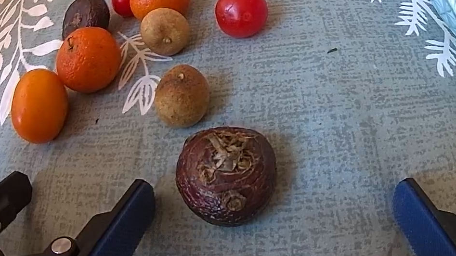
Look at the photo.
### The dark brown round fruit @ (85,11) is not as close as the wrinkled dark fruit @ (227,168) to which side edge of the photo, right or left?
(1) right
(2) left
1

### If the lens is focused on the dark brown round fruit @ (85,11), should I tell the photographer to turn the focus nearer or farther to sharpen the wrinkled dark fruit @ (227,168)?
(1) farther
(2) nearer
2

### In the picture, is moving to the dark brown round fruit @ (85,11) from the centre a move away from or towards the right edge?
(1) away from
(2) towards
1

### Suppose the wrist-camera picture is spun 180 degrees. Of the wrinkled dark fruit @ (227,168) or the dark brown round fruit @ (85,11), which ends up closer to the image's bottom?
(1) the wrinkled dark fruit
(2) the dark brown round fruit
2

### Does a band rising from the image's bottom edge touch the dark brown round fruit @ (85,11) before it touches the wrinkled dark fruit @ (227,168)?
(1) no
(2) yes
1

